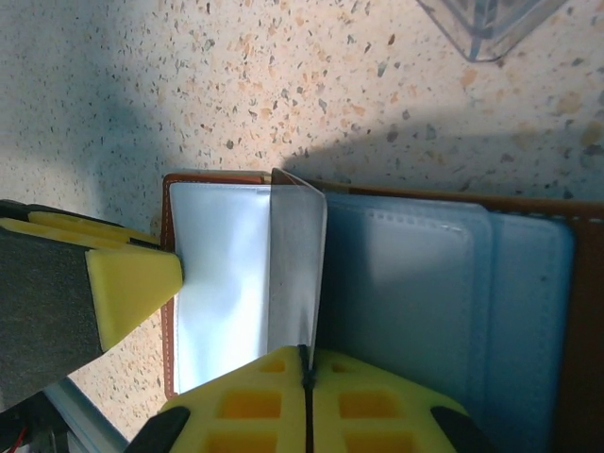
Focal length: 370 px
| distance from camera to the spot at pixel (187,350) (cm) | 16.0 |
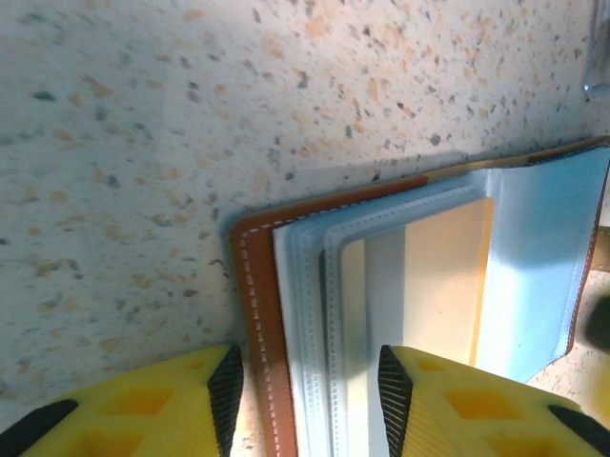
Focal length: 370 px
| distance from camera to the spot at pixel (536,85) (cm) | 12.2 |
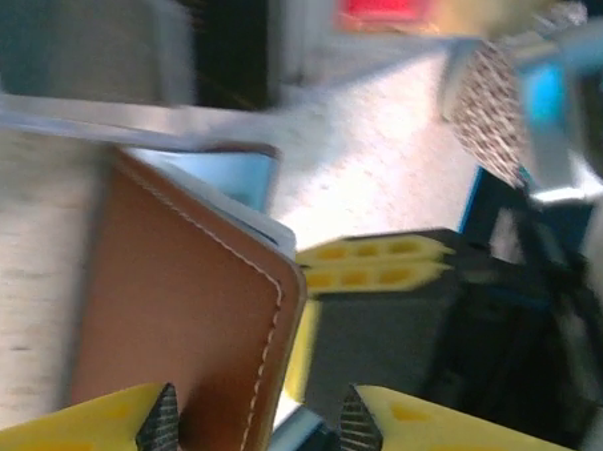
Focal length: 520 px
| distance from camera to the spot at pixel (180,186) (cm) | 10.3 |
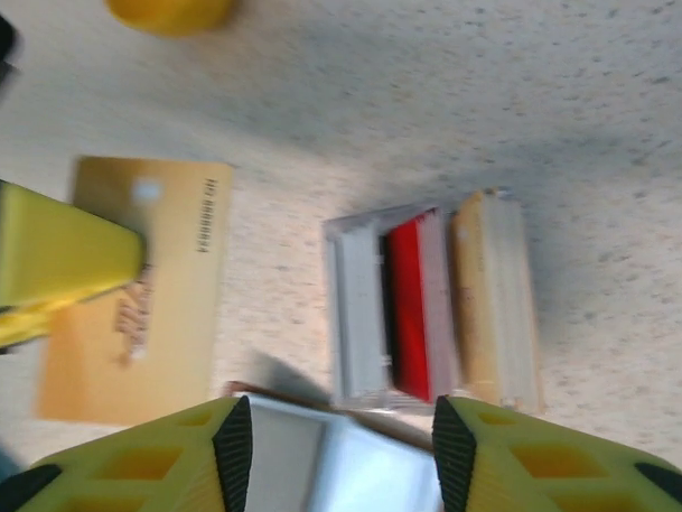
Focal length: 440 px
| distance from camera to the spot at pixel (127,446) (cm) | 6.9 |
